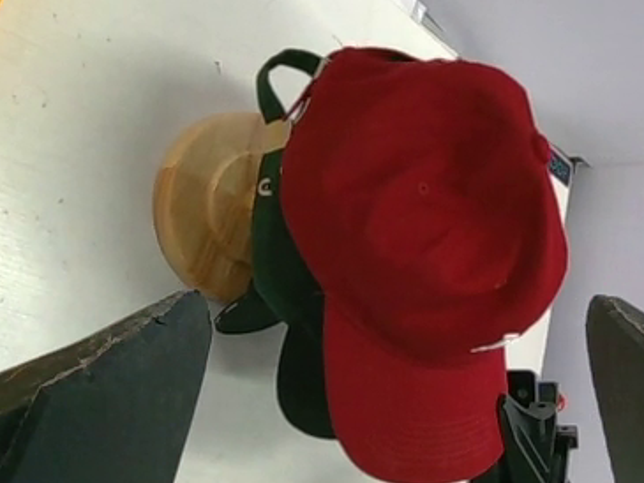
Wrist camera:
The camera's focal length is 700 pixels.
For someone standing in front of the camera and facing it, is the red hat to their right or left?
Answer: left
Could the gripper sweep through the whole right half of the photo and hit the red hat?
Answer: yes
